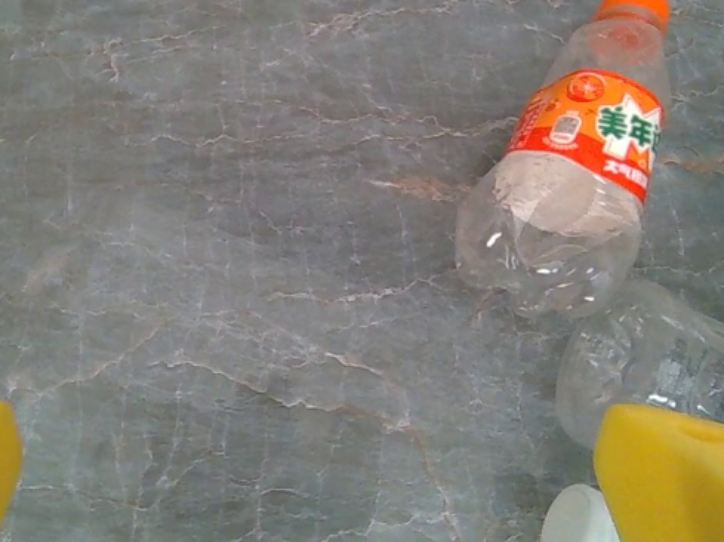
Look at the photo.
Which side edge of the frame is the loose white cap near (588, 533) farthest from: right or left?
(1) left
(2) right
1

Does moving the loose white cap near (588, 533) to the image centre require decreasing its x-coordinate?
(1) yes
(2) no
1

